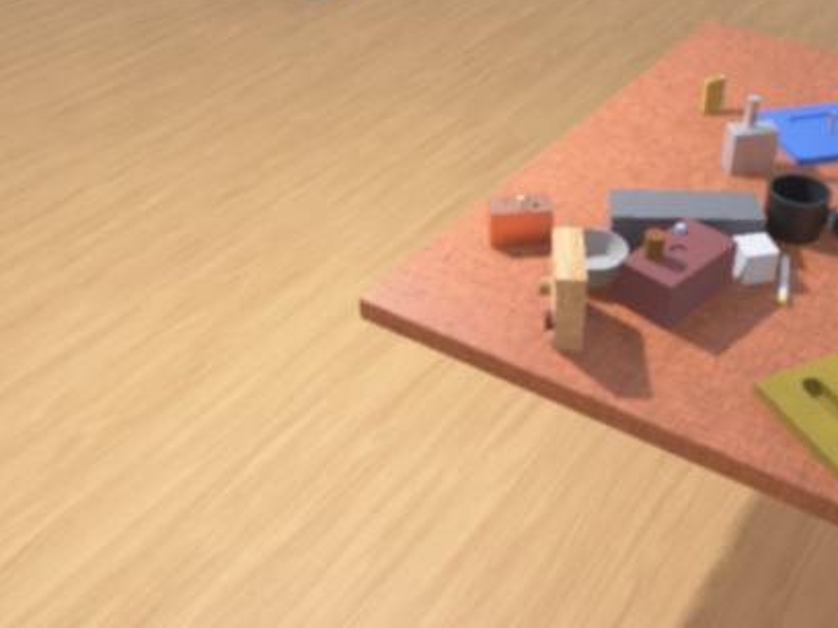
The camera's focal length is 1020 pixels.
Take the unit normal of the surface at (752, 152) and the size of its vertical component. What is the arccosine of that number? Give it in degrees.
90 deg.
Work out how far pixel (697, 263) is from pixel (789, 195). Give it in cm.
24.4 centimetres.
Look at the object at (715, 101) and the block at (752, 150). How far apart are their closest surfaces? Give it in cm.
14.0 centimetres.
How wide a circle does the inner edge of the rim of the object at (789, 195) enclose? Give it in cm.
6.8 centimetres.
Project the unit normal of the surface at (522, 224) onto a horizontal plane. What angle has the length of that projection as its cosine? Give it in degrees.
0 deg.
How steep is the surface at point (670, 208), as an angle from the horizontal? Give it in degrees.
2 deg.
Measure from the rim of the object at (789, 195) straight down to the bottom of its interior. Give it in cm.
5.2 centimetres.
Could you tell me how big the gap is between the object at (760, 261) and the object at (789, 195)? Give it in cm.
5.0 centimetres.
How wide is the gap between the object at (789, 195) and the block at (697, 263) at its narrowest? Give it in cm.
11.0 centimetres.
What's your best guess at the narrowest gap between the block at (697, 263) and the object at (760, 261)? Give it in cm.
1.1 centimetres.
